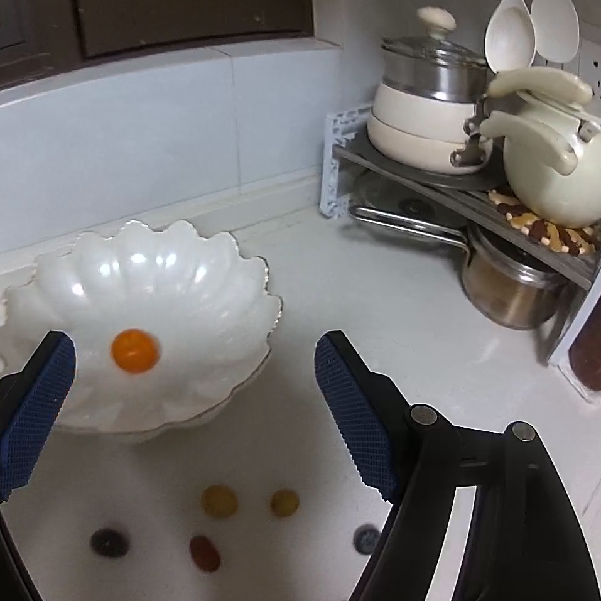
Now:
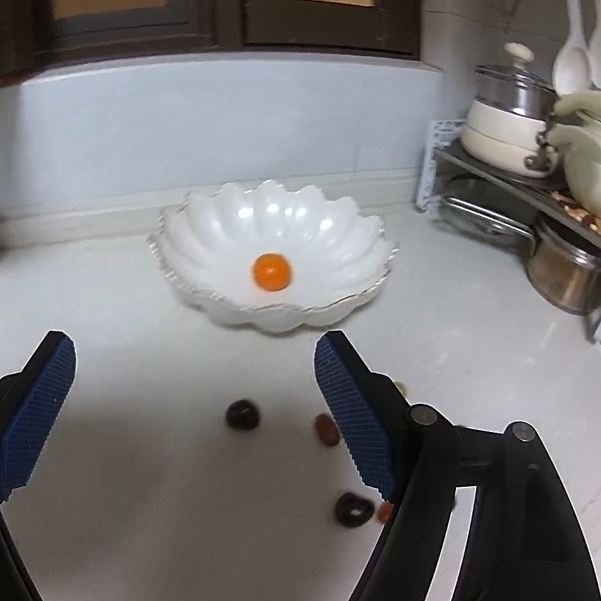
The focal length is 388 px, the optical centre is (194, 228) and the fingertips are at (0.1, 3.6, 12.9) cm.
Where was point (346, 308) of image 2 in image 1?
[224, 390]
